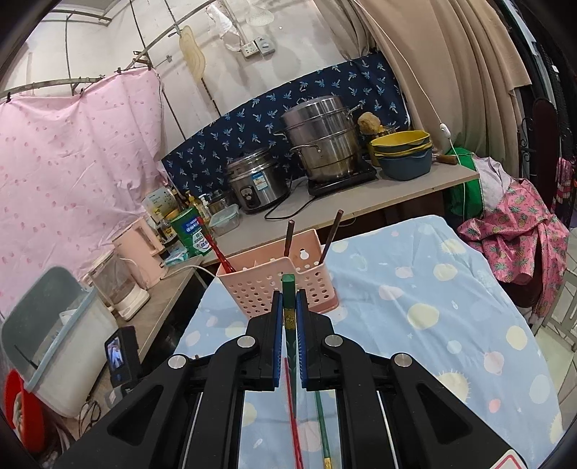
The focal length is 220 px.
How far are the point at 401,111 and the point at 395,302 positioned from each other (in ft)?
3.138

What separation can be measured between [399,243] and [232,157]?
1.027 meters

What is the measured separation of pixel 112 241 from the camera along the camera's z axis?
2.136 ft

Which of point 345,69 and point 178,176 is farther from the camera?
point 178,176

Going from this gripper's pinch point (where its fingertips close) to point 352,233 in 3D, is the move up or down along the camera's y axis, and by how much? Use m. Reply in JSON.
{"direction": "up", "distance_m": 0.069}

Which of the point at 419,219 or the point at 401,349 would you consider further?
the point at 419,219

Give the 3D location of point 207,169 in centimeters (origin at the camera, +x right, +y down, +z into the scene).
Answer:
(-49.3, -43.6, 122.1)

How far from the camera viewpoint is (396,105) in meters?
0.840

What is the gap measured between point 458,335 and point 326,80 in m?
1.168

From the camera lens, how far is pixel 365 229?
767 mm

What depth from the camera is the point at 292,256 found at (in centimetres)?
41.4

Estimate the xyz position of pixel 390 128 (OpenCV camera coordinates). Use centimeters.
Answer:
(45.6, -51.8, 85.4)

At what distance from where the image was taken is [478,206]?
631 millimetres

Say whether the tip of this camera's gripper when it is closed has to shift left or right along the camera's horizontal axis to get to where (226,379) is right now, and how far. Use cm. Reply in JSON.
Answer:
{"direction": "left", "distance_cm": 2.1}

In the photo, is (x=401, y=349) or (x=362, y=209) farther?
(x=362, y=209)

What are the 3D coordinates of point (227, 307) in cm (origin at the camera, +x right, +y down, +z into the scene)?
(-15.5, 16.0, 52.0)

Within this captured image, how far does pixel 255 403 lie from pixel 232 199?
1043 millimetres

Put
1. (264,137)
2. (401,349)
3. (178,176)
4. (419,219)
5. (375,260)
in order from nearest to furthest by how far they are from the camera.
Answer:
(401,349) < (375,260) < (419,219) < (264,137) < (178,176)

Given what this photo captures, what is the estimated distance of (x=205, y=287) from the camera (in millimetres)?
829

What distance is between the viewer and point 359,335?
1.069ft

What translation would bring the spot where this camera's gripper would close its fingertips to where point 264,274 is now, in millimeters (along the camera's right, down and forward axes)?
(-42, 14, 231)

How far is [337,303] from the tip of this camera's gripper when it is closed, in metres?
0.305

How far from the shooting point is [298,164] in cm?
119.8

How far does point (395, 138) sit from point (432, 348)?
823mm

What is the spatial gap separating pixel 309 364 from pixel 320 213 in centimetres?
69.6

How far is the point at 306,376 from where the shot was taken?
0.213 feet

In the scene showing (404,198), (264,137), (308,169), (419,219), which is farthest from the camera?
(264,137)
